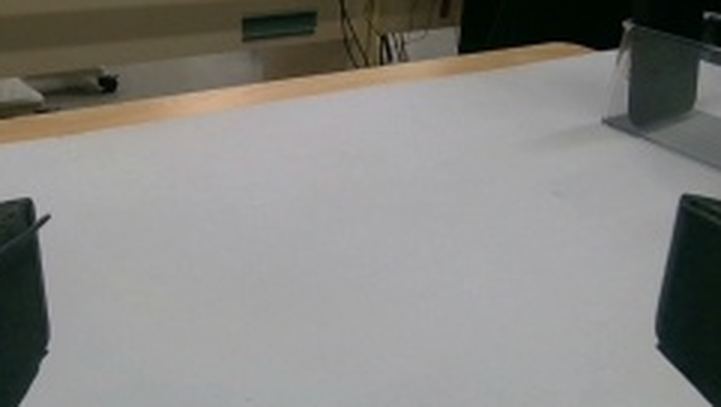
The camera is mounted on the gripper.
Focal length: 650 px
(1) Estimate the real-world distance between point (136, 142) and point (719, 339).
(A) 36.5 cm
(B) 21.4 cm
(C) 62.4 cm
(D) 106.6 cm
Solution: (A) 36.5 cm
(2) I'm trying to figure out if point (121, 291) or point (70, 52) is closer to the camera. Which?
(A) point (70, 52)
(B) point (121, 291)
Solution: (B) point (121, 291)
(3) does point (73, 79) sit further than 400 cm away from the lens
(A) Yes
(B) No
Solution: (B) No
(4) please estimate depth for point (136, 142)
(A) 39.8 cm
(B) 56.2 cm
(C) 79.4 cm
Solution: (A) 39.8 cm
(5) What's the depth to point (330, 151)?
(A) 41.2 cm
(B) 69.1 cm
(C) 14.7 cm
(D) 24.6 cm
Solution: (A) 41.2 cm
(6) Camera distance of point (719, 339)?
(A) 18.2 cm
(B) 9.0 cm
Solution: (B) 9.0 cm
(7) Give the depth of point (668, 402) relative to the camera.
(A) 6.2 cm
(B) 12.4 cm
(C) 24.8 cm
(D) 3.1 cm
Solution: (C) 24.8 cm
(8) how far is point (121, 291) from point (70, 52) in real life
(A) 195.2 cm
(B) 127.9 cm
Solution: (B) 127.9 cm
